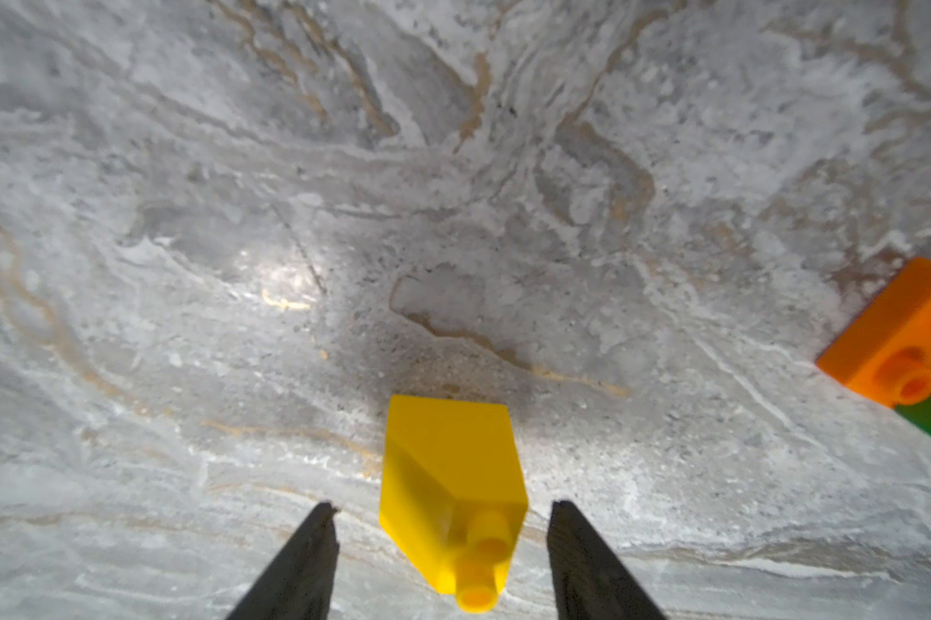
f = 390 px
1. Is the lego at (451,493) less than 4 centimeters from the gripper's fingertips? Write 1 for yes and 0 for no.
1
